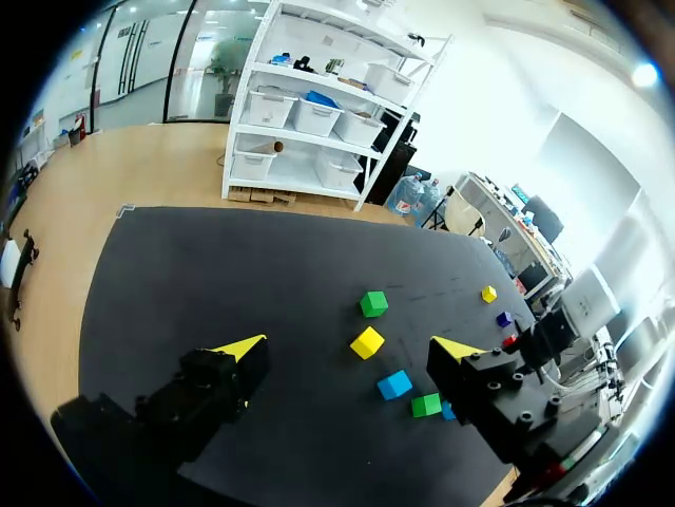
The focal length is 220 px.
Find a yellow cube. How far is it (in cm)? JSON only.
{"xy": [369, 340], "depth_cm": 28.2}
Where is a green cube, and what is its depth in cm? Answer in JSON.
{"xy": [427, 406], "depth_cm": 24.0}
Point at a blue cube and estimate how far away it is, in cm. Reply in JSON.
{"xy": [397, 385], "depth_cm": 25.1}
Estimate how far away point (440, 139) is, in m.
2.216
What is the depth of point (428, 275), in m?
0.489
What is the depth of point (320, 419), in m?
0.211
